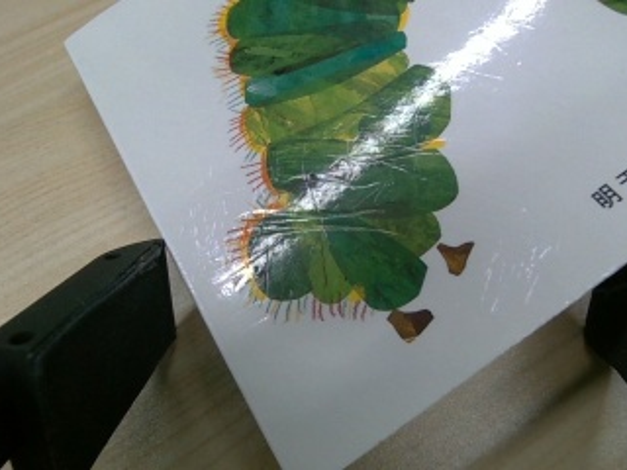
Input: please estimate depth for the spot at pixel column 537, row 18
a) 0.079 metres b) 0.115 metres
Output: a
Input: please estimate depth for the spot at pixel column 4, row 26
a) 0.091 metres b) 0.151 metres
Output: b
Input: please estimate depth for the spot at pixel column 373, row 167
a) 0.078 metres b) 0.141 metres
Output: a
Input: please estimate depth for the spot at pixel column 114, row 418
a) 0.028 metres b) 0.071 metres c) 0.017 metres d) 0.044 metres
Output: b
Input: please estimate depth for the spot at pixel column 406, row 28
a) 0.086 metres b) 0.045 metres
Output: a
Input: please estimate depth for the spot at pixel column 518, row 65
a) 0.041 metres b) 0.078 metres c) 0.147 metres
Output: b
